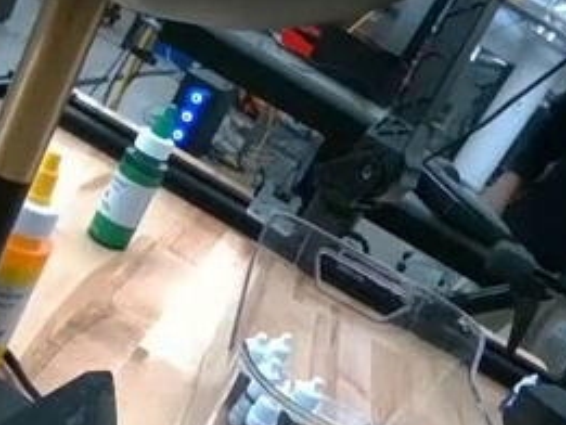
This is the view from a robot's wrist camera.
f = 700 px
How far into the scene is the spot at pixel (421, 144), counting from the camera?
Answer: 71.0 centimetres
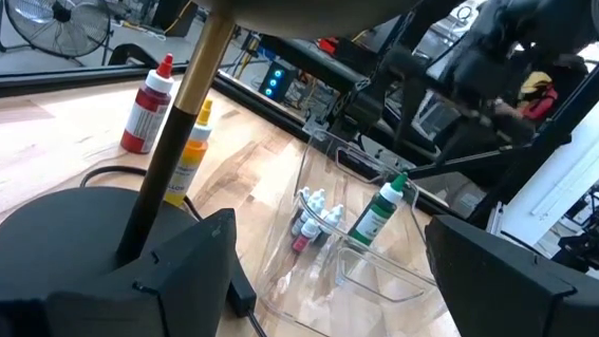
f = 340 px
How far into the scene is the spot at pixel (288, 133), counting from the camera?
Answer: 76.9 centimetres
